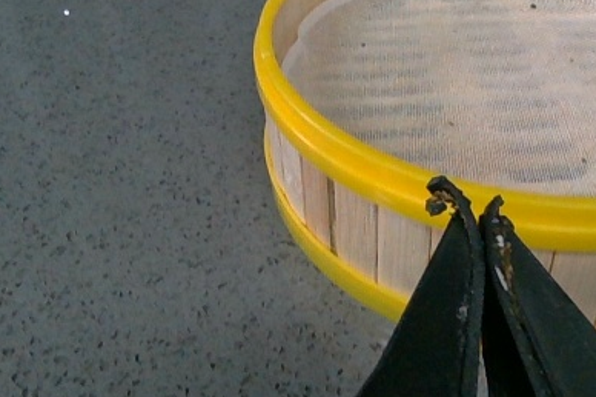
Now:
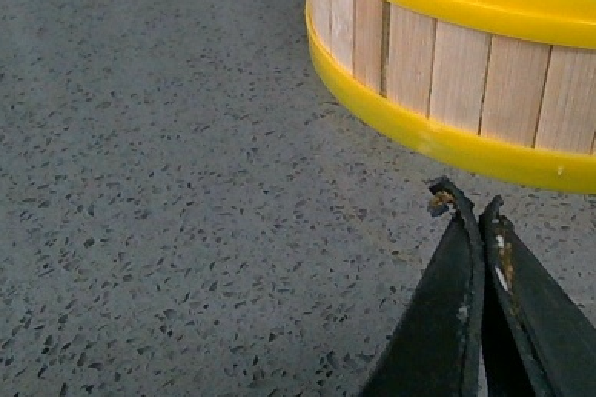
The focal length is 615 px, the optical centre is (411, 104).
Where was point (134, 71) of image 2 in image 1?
[91, 204]
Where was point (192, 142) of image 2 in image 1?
[143, 300]
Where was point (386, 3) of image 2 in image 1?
[329, 178]
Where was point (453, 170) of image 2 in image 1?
hidden
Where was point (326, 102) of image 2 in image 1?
[282, 242]
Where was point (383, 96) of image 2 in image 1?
[333, 252]
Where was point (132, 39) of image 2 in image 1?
[93, 160]
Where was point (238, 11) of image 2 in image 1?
[202, 119]
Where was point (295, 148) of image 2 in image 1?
[246, 305]
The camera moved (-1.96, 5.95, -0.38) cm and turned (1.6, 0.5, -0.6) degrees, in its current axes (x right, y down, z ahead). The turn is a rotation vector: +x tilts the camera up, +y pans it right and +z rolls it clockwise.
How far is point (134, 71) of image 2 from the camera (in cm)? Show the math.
Match in image 1: (91, 204)
Lens distortion: small
With the camera's turn undone = (91, 204) rotated by (-1.6, -0.5, 0.6) degrees = (81, 219)
Parallax in y = 219 - 71 = 148 px
Pixels from centre = 219 - 104 = 115 px
Depth = (focal length * move down - pixels from centre * move ahead) / parallax = (615 * 5.95 - 115 * (-0.38)) / 148 = (3659.25 - (-43.7)) / 148 = 3702.95 / 148 = 25.0 cm
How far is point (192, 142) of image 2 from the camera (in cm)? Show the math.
Match in image 1: (143, 300)
Lens distortion: small
With the camera's turn undone = (143, 300) rotated by (-1.6, -0.5, 0.6) degrees = (132, 317)
Parallax in y = 317 - 142 = 175 px
Pixels from centre = 317 - 104 = 213 px
Depth = (focal length * move down - pixels from centre * move ahead) / parallax = (615 * 5.95 - 213 * (-0.38)) / 175 = (3659.25 - (-80.94)) / 175 = 3740.19 / 175 = 21.4 cm
